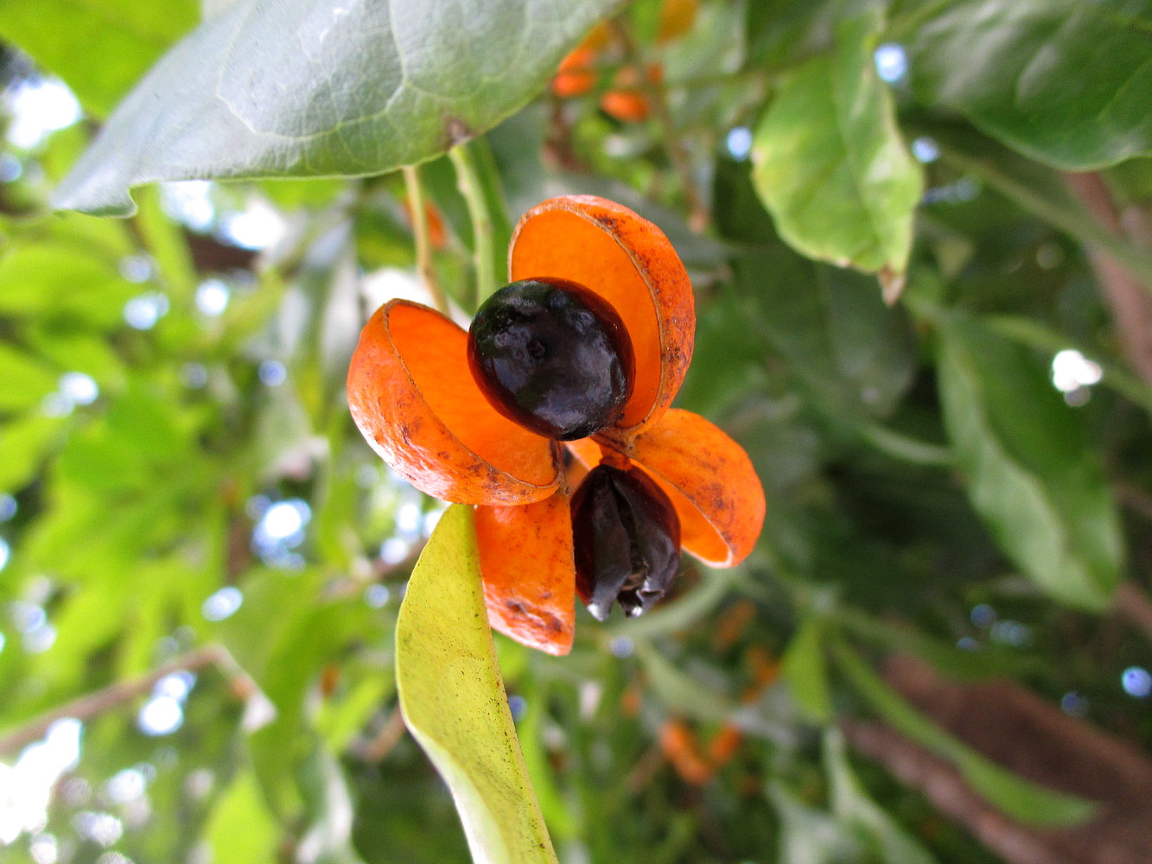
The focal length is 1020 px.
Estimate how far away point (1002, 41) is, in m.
0.105
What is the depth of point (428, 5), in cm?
7.3
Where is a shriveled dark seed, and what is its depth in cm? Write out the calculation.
Position in the image: (623, 541)
Edges: (620, 469), (629, 617)
Size in the image = sqrt((629 - 620)^2 + (617 - 469)^2) = 148 px
Real size: about 1.1 cm
Depth = focal length * real size / size in the image = 1020 * 1.1 / 148 = 7.6 cm
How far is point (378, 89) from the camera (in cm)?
7.3
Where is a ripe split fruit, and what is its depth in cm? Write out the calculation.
Position in the image: (556, 400)
Edges: (514, 234), (635, 611)
Size in the image = sqrt((635 - 514)^2 + (611 - 234)^2) = 396 px
Real size: about 2.9 cm
Depth = focal length * real size / size in the image = 1020 * 2.9 / 396 = 7.5 cm
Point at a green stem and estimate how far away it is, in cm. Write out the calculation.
Position in the image: (477, 219)
Edges: (462, 144), (490, 296)
Size in the image = sqrt((490 - 462)^2 + (296 - 144)^2) = 155 px
Real size: about 1.3 cm
Depth = focal length * real size / size in the image = 1020 * 1.3 / 155 = 8.6 cm
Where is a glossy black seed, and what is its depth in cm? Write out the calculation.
Position in the image: (552, 358)
Edges: (484, 303), (620, 411)
Size in the image = sqrt((620 - 484)^2 + (411 - 303)^2) = 174 px
Real size: about 1.2 cm
Depth = focal length * real size / size in the image = 1020 * 1.2 / 174 = 7.0 cm
